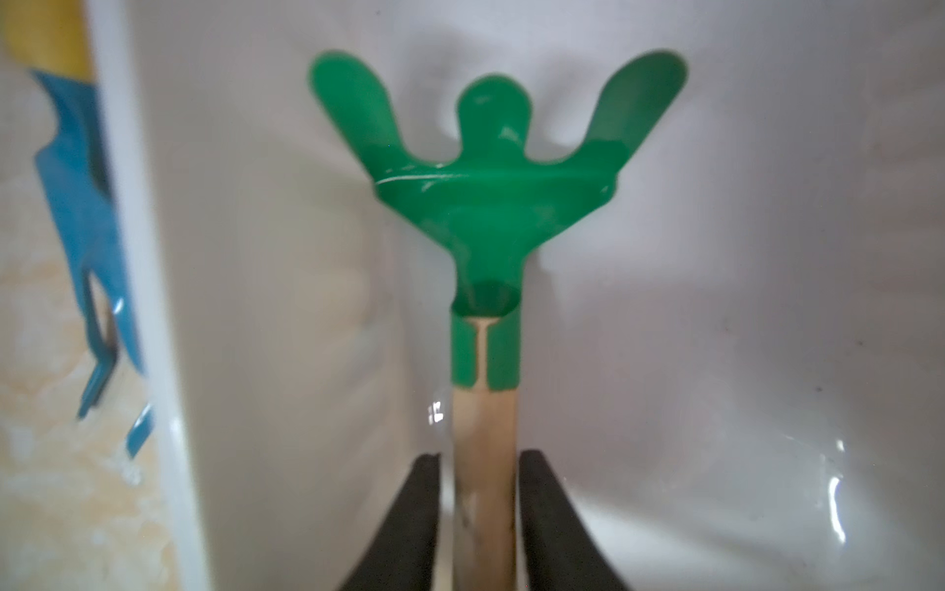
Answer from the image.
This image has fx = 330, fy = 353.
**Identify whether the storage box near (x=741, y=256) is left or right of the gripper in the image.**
Pretty sure it's right.

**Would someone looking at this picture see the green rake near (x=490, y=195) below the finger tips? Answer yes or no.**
No.

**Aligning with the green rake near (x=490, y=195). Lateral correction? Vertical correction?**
About 0.3 cm right and 7.1 cm up.

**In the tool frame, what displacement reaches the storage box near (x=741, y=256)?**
Move the gripper 7.3 cm right, 5.5 cm up and 2.4 cm forward.

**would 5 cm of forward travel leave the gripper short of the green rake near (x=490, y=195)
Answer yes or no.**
No

